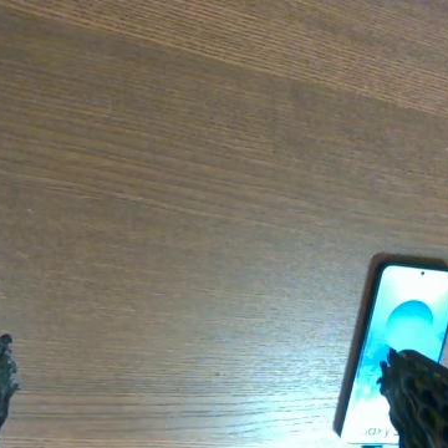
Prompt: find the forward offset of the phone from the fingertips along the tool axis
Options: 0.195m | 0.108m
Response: 0.195m

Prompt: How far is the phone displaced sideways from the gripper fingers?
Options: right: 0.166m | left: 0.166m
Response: right: 0.166m

